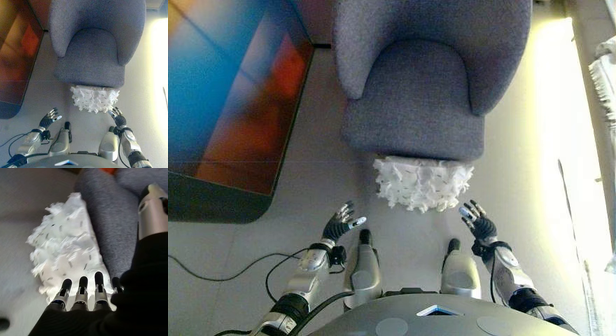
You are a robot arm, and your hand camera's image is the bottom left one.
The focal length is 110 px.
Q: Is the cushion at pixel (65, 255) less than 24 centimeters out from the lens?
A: No.
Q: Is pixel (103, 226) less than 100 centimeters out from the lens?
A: Yes.
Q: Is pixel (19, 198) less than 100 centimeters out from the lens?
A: Yes.
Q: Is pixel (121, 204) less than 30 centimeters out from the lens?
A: No.
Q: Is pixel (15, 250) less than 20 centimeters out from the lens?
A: No.
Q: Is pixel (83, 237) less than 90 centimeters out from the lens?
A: Yes.
